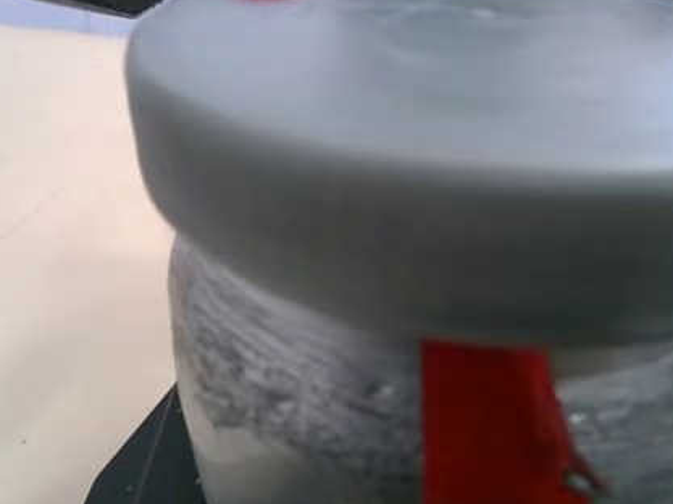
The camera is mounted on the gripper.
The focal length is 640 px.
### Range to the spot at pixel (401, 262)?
~5.3 cm

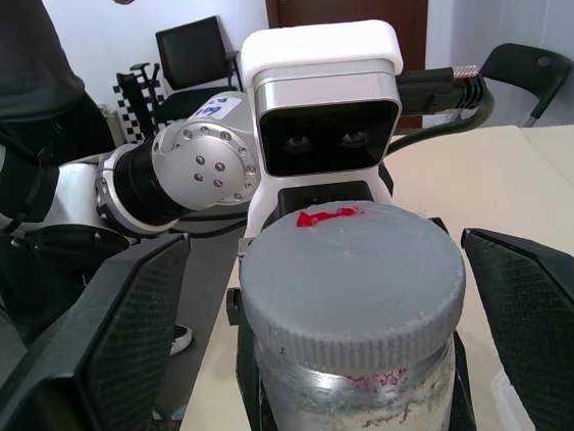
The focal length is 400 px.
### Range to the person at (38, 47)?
~89.5 cm

